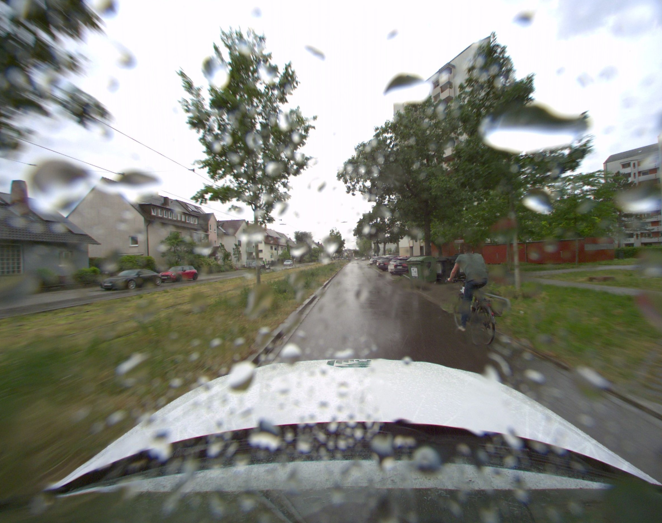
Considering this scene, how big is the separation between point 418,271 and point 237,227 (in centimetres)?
5478

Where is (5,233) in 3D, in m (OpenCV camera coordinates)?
(-22.82, -1.92, 20.38)

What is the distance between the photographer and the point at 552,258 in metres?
24.7

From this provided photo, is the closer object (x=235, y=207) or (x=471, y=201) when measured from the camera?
(x=235, y=207)

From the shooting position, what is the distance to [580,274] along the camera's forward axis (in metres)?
12.4

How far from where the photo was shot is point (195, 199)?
7.69m

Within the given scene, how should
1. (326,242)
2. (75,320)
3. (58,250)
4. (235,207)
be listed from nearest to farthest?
(235,207) → (75,320) → (58,250) → (326,242)

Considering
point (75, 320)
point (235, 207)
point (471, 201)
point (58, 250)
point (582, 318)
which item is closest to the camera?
point (582, 318)

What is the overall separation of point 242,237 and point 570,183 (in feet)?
188

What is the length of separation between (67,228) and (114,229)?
8.18 m

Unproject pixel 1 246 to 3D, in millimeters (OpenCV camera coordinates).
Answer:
(-23192, -1079, 20499)

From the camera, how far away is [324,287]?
13974mm

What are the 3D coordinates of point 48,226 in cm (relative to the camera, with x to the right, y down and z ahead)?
(-2392, -299, 2443)

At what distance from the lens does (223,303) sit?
371 inches

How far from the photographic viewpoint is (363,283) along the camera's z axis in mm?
16132

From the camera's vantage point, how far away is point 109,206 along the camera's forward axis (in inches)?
1328

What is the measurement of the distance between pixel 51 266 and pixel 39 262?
34.5 inches

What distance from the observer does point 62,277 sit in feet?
68.7

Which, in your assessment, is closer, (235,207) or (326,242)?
(235,207)

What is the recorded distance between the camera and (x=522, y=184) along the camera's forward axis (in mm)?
7089

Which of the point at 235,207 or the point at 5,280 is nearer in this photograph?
the point at 235,207

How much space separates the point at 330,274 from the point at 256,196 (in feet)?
48.6

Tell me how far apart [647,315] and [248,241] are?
67265 millimetres
